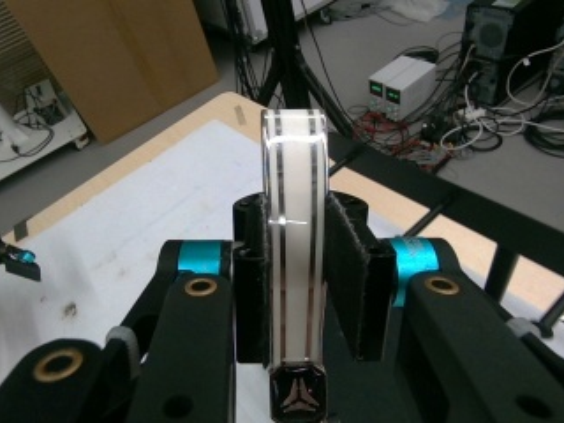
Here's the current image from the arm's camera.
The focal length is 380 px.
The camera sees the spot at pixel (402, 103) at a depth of 1421 millimetres.
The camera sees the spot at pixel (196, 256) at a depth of 86 millimetres.
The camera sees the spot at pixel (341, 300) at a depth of 91 millimetres.
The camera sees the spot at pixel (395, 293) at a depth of 80 millimetres.
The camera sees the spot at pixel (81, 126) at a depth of 1857 millimetres.
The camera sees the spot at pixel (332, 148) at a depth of 257 millimetres.
